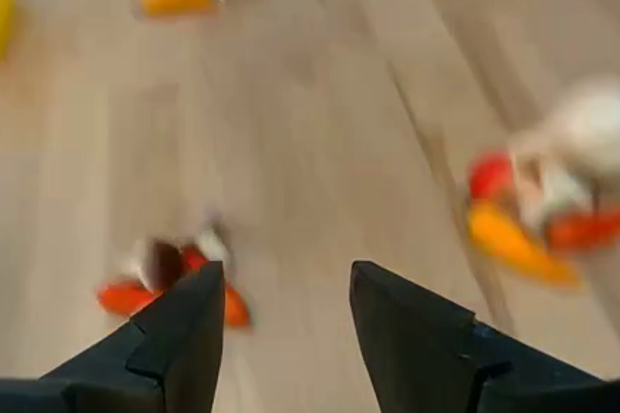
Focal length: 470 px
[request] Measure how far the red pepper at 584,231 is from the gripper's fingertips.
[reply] 0.18 m
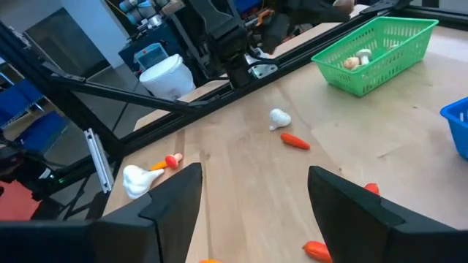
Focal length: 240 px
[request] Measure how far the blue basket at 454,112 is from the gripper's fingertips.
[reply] 0.24 m
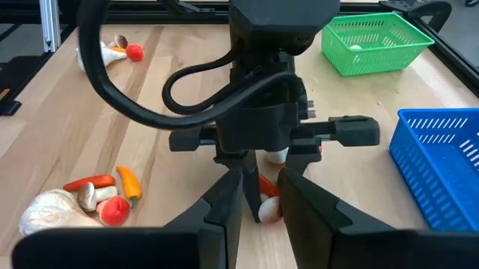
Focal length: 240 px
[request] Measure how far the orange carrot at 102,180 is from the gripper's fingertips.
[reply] 0.22 m
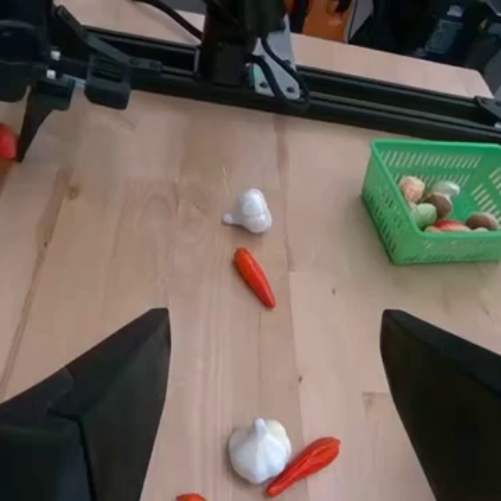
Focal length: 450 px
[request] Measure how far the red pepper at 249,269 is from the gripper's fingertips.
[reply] 0.24 m
